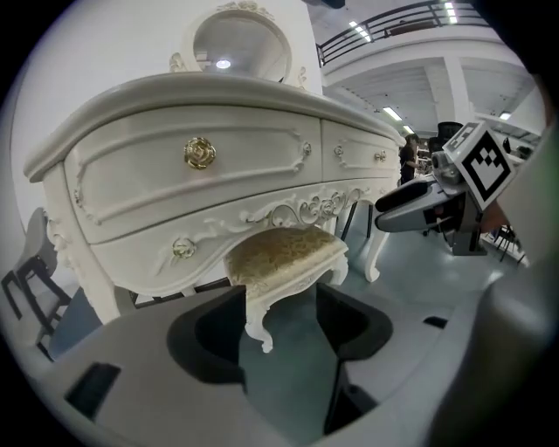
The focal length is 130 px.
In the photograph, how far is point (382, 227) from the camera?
14.0 cm

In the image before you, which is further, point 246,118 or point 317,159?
point 317,159

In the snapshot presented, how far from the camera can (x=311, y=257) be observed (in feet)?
1.094

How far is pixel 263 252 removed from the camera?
0.347 m

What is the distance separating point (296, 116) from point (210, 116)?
123 millimetres

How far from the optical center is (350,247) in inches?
37.44

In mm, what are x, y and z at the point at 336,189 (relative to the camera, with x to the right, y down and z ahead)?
(120, -70, 260)

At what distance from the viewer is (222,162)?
0.449 ft

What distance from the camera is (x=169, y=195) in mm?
115

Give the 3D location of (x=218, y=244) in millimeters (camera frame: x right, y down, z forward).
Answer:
(-82, 29, 166)

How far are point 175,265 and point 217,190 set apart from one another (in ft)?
0.364

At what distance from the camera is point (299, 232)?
43.0cm

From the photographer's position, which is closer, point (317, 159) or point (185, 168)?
point (185, 168)

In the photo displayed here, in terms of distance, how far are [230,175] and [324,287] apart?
15.1 centimetres

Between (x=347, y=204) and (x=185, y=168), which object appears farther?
(x=347, y=204)

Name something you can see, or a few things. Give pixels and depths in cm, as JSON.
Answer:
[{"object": "ornate white dressing table", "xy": [219, 175], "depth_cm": 14.0}, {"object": "white stool", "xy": [283, 262], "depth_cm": 31.4}]

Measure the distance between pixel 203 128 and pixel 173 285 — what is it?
0.199 meters

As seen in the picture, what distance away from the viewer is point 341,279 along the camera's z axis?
44.4 cm
